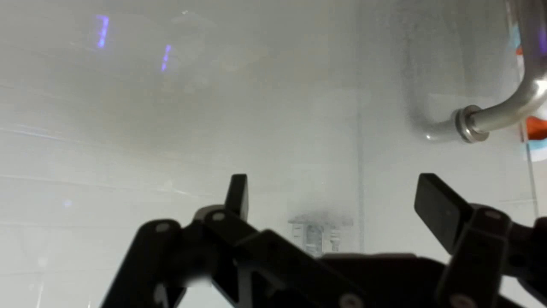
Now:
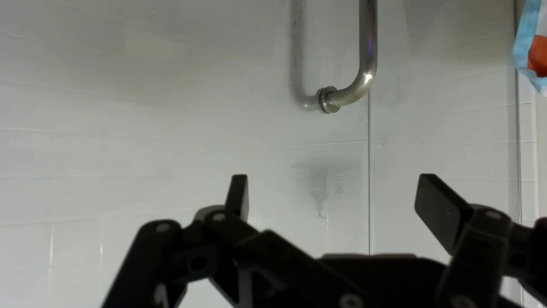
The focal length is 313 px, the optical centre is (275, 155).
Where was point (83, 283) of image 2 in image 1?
out of view
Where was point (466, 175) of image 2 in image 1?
hidden
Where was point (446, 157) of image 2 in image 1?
hidden
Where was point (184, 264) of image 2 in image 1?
on the gripper
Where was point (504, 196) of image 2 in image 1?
hidden
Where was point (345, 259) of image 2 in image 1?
on the gripper
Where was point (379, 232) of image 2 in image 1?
hidden
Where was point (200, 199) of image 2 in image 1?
hidden
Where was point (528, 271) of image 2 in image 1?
on the gripper
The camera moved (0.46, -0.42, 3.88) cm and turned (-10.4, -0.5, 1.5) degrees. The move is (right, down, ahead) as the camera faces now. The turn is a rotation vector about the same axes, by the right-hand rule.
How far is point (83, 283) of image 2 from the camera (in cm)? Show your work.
Same point in image 1: out of view, so can't triangulate
Depth ≈ 33.2 cm
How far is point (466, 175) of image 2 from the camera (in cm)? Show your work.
Same point in image 1: hidden, so can't triangulate
Depth ≈ 56.5 cm
